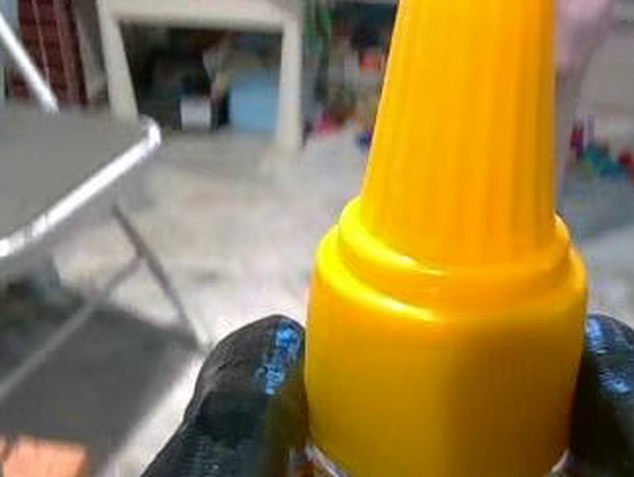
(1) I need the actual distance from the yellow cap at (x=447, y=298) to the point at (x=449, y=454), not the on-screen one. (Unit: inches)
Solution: approximately 0.6 inches
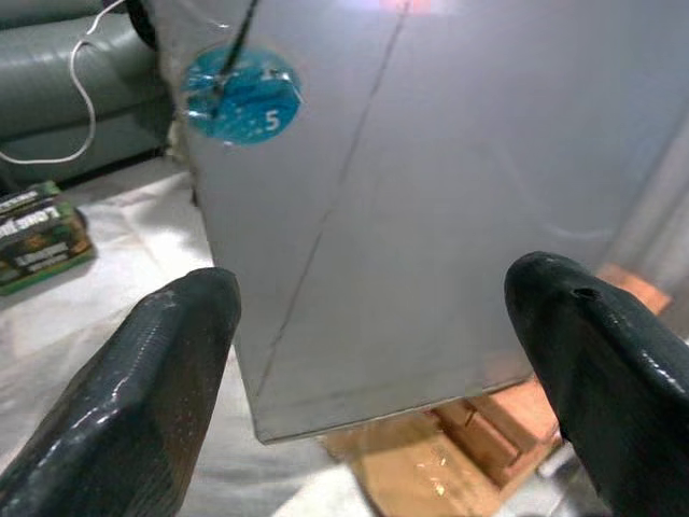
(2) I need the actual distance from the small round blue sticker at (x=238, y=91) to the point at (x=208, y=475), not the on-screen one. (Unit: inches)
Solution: approximately 28.2 inches
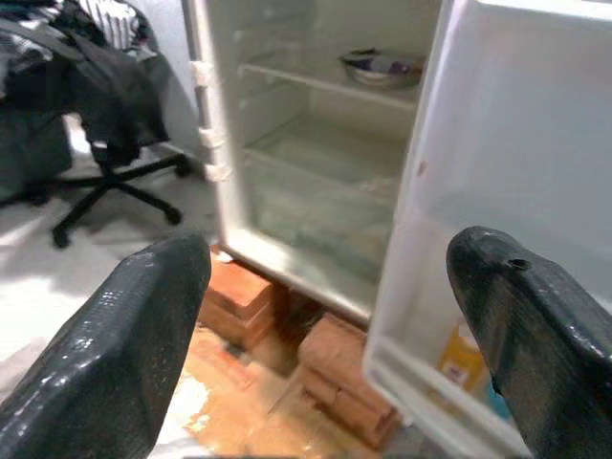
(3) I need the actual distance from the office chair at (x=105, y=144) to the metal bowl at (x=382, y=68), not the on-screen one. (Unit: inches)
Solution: approximately 27.4 inches
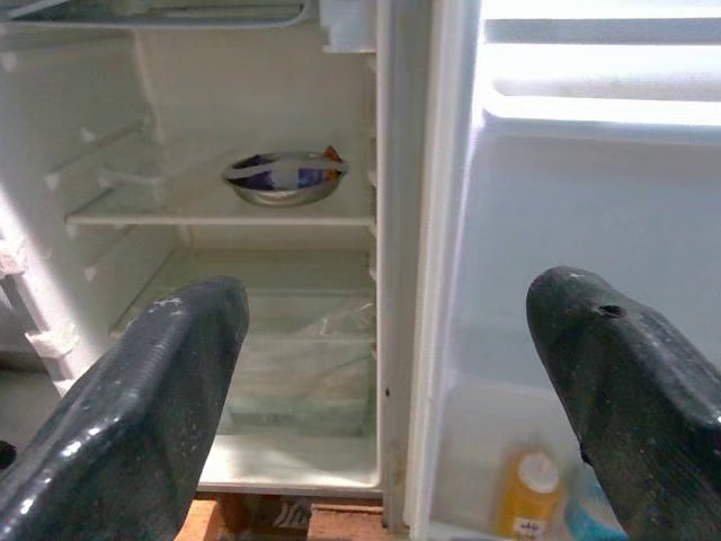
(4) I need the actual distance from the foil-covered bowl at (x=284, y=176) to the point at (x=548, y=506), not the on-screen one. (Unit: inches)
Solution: approximately 18.2 inches
